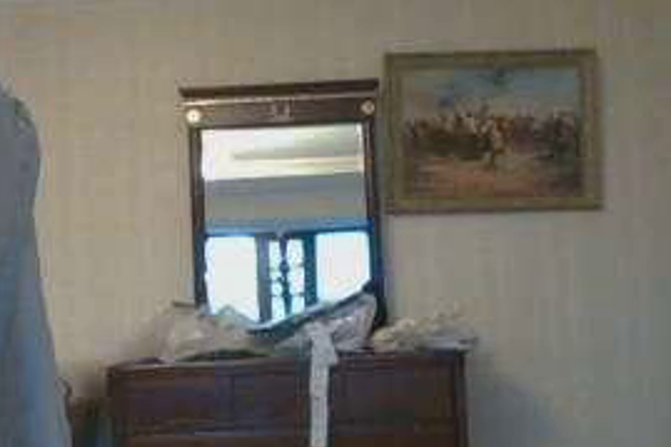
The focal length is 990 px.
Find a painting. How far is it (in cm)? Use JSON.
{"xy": [492, 128], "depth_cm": 376.1}
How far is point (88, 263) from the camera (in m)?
3.741
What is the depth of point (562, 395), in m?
3.714
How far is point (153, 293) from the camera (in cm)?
373.4
